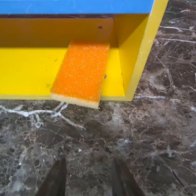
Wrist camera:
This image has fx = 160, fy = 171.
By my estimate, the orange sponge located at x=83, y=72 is 0.23 metres from the camera.
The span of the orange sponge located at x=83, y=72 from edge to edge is 0.07 metres.
